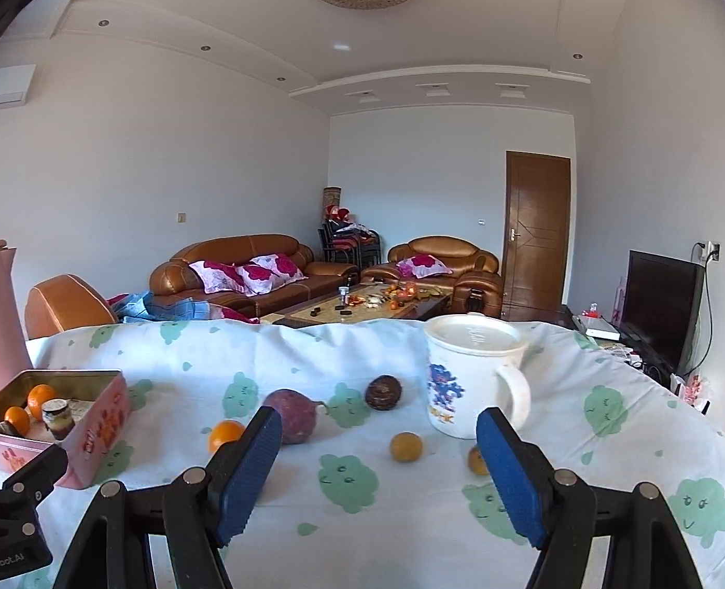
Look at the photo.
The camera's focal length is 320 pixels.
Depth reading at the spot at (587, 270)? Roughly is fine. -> 2.9 m.
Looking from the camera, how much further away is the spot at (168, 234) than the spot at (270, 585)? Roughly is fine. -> 2.4 m.
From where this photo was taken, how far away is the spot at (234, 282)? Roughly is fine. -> 2.4 m.
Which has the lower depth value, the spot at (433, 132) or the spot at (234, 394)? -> The spot at (234, 394).
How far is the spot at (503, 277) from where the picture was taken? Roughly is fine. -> 4.0 m.
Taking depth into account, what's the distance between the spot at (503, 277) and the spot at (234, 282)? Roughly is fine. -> 3.3 m.
